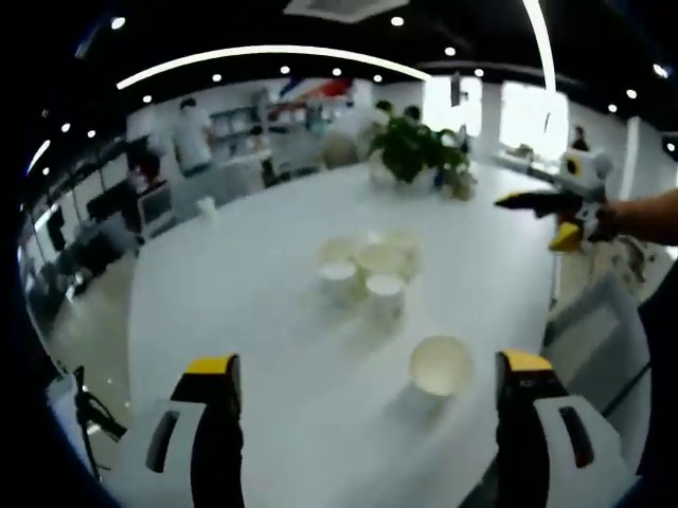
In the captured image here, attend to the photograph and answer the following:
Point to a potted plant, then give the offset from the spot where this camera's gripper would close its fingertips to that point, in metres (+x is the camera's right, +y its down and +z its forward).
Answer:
(412, 148), offset (0.180, -0.438, 0.578)

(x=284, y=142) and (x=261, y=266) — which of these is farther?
(x=284, y=142)

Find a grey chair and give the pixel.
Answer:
(593, 339)

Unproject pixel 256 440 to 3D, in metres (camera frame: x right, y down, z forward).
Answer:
(-0.128, 0.221, 0.188)

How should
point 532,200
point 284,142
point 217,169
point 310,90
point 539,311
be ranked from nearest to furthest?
point 532,200, point 539,311, point 217,169, point 284,142, point 310,90

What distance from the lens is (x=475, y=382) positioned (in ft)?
0.815

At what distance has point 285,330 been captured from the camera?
13.44 inches

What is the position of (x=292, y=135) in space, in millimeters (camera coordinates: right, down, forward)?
(-924, -1676, 2613)

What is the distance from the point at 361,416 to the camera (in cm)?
22.6

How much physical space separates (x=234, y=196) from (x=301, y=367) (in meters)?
1.203

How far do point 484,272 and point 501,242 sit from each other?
181 mm

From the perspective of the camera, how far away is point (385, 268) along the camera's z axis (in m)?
0.344

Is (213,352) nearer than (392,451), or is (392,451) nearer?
(392,451)

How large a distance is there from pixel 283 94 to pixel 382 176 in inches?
197.18

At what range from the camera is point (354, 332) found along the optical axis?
33.7cm

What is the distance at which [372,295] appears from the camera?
296 millimetres

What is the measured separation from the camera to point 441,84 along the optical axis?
398.2 centimetres

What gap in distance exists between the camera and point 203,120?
1.495 m

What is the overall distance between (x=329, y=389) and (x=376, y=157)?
87.3cm

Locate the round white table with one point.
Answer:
[234,307]
